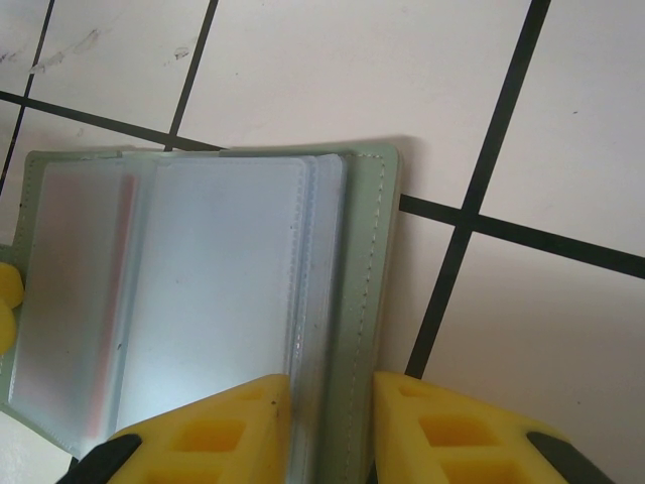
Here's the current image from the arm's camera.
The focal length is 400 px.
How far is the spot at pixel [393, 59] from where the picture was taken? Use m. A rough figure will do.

Roughly 0.10 m.

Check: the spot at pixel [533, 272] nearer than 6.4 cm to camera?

No

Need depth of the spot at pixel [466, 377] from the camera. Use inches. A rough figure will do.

Around 3 in.

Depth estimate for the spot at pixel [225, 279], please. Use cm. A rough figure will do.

The depth is 11 cm.

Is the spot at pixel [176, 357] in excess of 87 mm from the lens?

Yes

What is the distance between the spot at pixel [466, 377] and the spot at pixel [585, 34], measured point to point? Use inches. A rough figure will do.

~3 in

